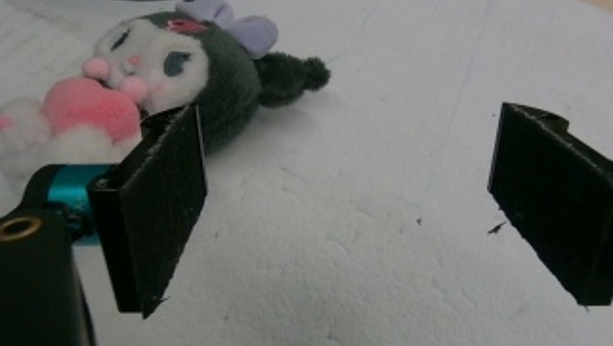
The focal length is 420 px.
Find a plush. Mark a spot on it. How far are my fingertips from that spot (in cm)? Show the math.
Where the fingertips would meet: pixel (347, 176), depth: about 11.2 cm
Plush: pixel (184, 56), depth: about 15.5 cm
Forward = object depth - fingertip depth = 15.5 - 11.2 = 4.3 cm
Right of the fingertips: about -5.7 cm
Down from the fingertips: about -4.2 cm
Distance = sqrt(forward^2 + right^2 + down^2) = sqrt(4.3^2 + (-5.7)^2 + (-4.2)^2) = 8.3 cm
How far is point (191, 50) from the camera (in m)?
0.156
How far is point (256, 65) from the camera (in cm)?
17.9
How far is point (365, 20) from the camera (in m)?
0.272
